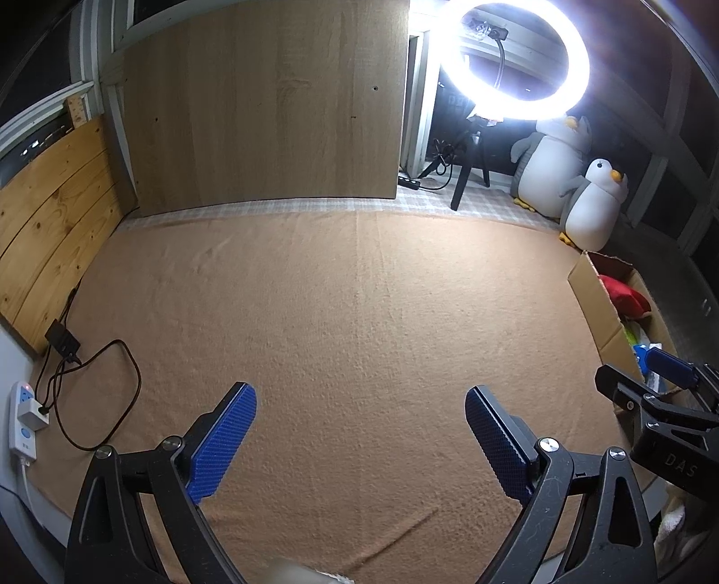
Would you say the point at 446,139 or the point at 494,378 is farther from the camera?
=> The point at 446,139.
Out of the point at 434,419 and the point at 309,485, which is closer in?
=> The point at 309,485.
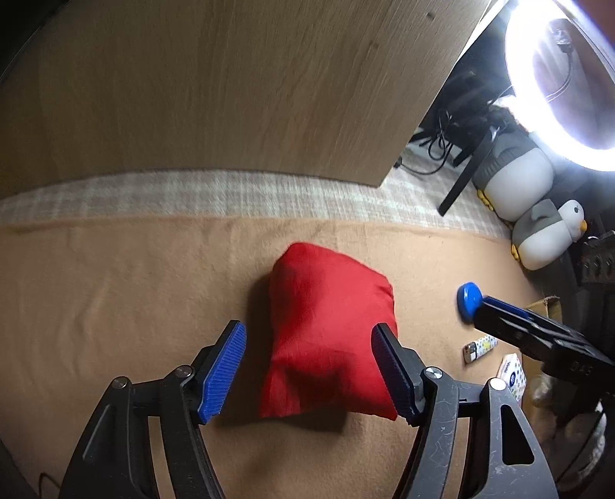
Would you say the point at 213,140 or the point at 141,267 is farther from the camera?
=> The point at 213,140.
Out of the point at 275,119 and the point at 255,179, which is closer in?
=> The point at 275,119.
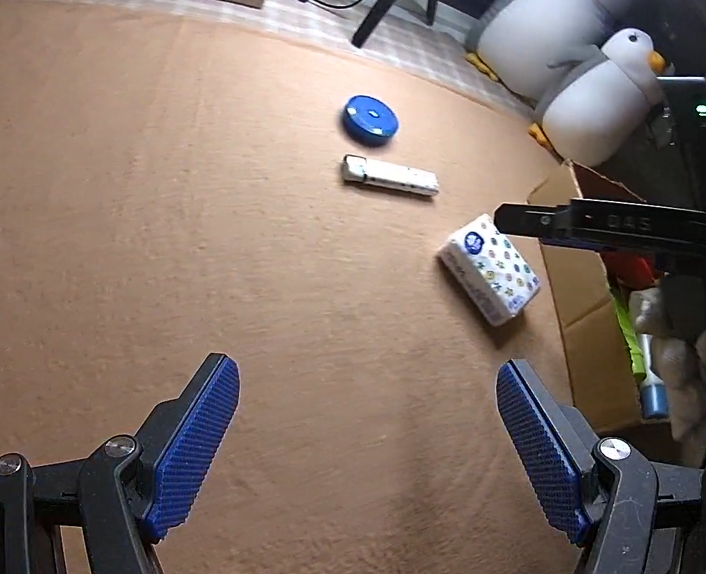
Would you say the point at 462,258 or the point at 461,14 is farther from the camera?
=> The point at 461,14.
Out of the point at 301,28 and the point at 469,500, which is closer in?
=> The point at 469,500.
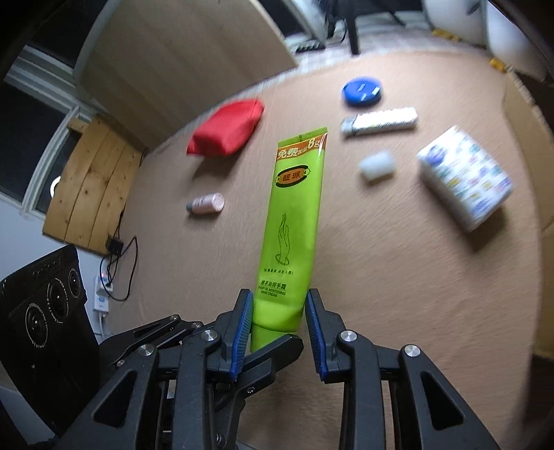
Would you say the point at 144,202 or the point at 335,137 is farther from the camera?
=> The point at 144,202.
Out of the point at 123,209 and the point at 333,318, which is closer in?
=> The point at 333,318.
